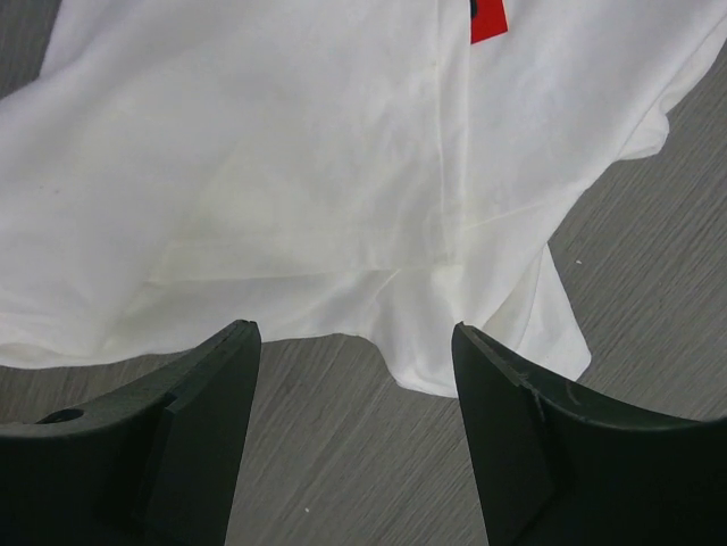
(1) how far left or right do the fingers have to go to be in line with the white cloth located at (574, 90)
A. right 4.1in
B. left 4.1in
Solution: A. right 4.1in
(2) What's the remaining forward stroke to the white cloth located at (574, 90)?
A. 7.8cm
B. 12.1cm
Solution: B. 12.1cm
